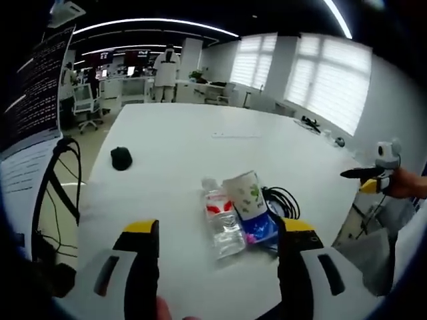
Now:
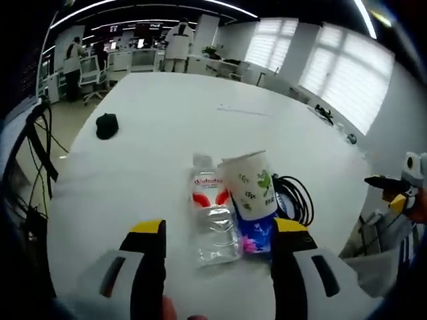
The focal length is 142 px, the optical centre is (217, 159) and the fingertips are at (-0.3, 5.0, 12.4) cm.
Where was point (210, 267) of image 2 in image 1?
[223, 259]
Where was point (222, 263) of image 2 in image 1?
[232, 255]
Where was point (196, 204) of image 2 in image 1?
[210, 212]
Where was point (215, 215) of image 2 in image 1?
[223, 219]
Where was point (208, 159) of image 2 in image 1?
[213, 181]
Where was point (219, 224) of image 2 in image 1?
[227, 225]
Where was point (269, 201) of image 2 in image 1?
[260, 204]
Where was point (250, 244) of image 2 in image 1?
[251, 237]
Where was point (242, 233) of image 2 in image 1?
[245, 230]
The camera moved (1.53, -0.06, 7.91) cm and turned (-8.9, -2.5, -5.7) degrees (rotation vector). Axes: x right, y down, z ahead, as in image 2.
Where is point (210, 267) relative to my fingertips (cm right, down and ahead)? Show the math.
Match in image 1: (223, 259)
Lens distortion: large, but it mostly cancels out here
Without the rotation = (223, 259) rotated by (8.9, 2.5, 5.7) degrees = (220, 230)
Shift in y = 230 - 267 = -37 px
Pixels from centre = 230 - 159 = 71 px
Depth = (focal length * move down - pixels from centre * move ahead) / shift = (142 * (-0.06) - 71 * 7.91) / (-37) = (-8.52 - 561.61) / (-37) = -570.13 / (-37) = 15.4 cm
Right of the camera ~ -1.0 cm
Down from the camera ~ 15.1 cm
From the fingertips = (right, down, depth) - fingertips = (-1.0, 15.1, 15.4) - (-0.3, 5.0, 12.4) = (-0.7, 10.1, 3.0) cm
Between the fingers? no
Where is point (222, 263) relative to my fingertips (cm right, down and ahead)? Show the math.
Match in image 1: (232, 255)
Lens distortion: large, but it mostly cancels out here
Without the rotation = (232, 255) rotated by (8.9, 2.5, 5.7) degrees = (229, 227)
Shift in y = 227 - 263 = -36 px
Pixels from centre = 227 - 159 = 68 px
Depth = (focal length * move down - pixels from centre * move ahead) / shift = (142 * (-0.06) - 68 * 7.91) / (-36) = (-8.52 - 537.88) / (-36) = -546.4 / (-36) = 15.2 cm
Right of the camera ~ 0.6 cm
Down from the camera ~ 14.0 cm
From the fingertips = (right, down, depth) - fingertips = (0.6, 14.0, 15.2) - (-0.3, 5.0, 12.4) = (0.9, 9.0, 2.8) cm
Between the fingers? no
